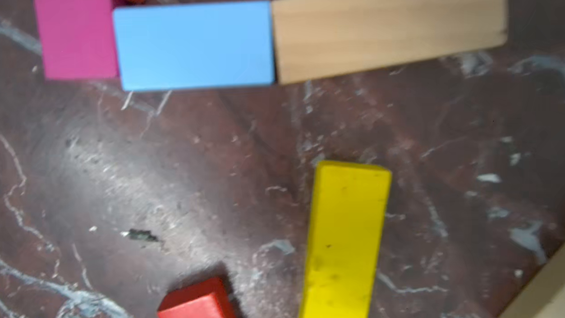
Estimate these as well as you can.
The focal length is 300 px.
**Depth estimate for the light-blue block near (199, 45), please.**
It's about 11.9 cm away.

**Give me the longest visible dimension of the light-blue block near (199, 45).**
6.0 cm, roughly.

